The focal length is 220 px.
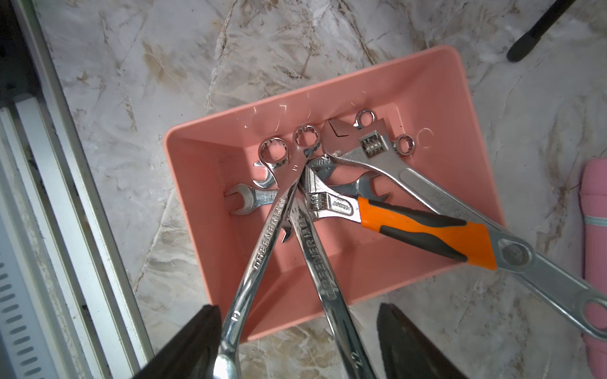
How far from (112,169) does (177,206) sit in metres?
0.078

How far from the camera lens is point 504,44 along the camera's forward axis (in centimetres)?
26.2

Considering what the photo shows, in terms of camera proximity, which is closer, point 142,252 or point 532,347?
point 142,252

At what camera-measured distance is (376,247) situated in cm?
23.7

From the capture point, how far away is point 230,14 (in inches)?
9.64

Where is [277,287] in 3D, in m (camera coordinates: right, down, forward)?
(-0.026, 0.091, 0.218)

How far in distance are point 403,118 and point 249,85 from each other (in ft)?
0.584

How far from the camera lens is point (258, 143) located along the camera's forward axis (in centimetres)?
24.0

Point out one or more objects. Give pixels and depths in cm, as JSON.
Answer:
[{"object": "orange-handled adjustable wrench", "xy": [424, 229], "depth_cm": 17.5}]

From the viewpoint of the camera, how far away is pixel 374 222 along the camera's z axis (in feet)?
0.621

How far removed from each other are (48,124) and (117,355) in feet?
0.796

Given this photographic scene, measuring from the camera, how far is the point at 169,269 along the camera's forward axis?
239 millimetres

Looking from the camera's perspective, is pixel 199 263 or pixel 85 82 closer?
pixel 199 263

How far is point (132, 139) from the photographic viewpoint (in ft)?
0.779

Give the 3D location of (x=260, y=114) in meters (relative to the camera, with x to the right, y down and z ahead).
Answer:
(-0.035, -0.057, 0.180)

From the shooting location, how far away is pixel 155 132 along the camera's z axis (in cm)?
23.9

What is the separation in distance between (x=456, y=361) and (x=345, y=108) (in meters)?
0.297
